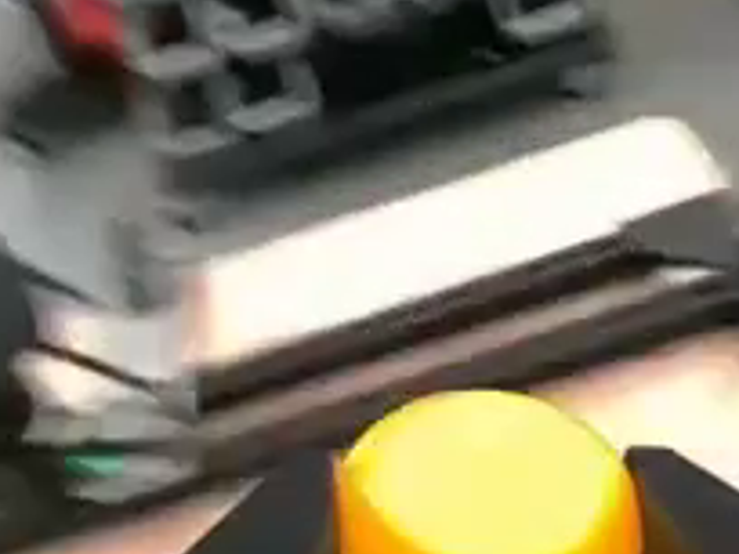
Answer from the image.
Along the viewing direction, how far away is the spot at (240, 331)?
I'd say 65.0 cm.

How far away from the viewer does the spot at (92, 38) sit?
It's 261.7 cm away.

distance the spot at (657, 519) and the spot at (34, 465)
Estimated: 51.8 cm.

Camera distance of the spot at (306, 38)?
218.3 cm from the camera.

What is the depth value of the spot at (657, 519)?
About 9.0 cm from the camera.

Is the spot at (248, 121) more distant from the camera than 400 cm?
no

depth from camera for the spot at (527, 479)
About 9.7 cm from the camera.

